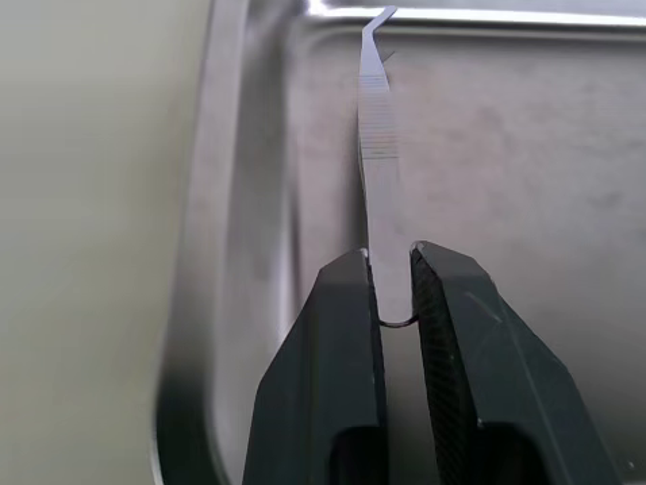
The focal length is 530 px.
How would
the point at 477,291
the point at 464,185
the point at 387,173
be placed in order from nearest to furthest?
the point at 477,291 → the point at 387,173 → the point at 464,185

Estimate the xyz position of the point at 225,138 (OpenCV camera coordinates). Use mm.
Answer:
(-23, -25, 126)

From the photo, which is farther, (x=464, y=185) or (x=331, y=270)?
(x=464, y=185)

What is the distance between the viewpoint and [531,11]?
18.0 centimetres

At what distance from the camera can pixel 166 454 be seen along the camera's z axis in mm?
95

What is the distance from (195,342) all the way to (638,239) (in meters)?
0.122

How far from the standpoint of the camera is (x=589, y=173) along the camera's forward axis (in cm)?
15.5

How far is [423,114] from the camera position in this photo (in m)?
0.164

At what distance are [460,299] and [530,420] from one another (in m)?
0.019

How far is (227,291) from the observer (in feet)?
0.372

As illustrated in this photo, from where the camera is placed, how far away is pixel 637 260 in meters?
0.142

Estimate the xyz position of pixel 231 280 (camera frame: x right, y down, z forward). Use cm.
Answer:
(-1.9, 0.8, 11.5)

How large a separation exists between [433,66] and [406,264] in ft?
0.327

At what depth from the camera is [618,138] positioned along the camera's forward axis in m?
0.163

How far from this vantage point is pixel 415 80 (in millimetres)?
170

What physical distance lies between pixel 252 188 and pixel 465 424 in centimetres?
8.8

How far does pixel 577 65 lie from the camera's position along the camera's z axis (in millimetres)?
177

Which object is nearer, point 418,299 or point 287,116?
point 418,299

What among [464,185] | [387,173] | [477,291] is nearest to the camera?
[477,291]

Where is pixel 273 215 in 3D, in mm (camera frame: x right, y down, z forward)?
(-13, -7, 137)

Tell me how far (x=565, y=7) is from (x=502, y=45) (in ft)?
0.088

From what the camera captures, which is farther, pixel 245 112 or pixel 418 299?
pixel 245 112

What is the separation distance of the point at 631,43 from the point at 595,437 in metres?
0.176
